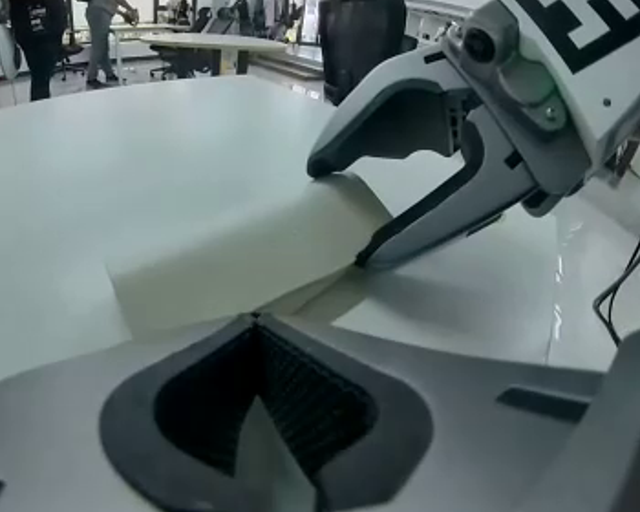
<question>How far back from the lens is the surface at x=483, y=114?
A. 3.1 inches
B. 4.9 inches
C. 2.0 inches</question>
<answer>B</answer>
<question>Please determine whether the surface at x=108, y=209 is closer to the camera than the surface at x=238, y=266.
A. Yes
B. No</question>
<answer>B</answer>
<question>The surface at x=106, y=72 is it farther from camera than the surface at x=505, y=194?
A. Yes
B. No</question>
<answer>A</answer>
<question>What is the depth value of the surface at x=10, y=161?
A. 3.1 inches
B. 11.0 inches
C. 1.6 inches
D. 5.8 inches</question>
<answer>D</answer>
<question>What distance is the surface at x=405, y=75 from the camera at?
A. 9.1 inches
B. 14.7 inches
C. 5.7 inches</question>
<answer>C</answer>
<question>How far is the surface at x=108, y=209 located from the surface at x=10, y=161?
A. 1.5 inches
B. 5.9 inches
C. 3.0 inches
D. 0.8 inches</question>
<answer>B</answer>
